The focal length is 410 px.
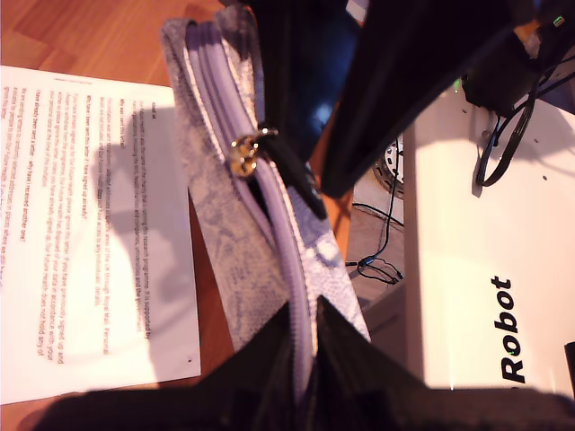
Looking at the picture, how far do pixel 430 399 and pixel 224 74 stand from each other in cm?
11.4

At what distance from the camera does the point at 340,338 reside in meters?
0.100

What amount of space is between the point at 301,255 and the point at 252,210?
0.077 ft

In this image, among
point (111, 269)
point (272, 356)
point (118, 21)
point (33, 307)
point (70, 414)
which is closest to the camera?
point (70, 414)

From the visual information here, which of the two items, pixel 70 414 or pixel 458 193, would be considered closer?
pixel 70 414

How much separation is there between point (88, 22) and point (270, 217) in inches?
11.20

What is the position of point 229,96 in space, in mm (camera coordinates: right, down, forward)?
(-21, -40, 131)

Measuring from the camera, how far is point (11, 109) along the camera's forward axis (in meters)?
0.253

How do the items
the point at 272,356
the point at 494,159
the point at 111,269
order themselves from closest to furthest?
the point at 272,356
the point at 111,269
the point at 494,159

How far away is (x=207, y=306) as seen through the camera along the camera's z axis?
0.804 ft

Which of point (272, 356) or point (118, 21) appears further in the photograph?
point (118, 21)

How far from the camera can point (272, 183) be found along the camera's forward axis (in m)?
0.119

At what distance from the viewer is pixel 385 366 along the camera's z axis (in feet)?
0.284

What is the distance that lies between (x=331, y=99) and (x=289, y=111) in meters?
0.024

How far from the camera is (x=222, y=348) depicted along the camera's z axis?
23.8cm

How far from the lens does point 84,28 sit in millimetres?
306

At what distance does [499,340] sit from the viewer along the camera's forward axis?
1.019 ft

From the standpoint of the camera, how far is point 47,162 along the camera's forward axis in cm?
24.8

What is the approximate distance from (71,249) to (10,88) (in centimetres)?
11.9

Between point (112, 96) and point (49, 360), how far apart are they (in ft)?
0.580

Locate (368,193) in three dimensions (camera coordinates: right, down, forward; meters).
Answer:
(0.231, -0.083, 1.248)

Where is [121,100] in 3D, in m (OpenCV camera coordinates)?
(-0.121, -0.085, 0.287)

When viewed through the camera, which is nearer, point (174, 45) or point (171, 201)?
point (174, 45)
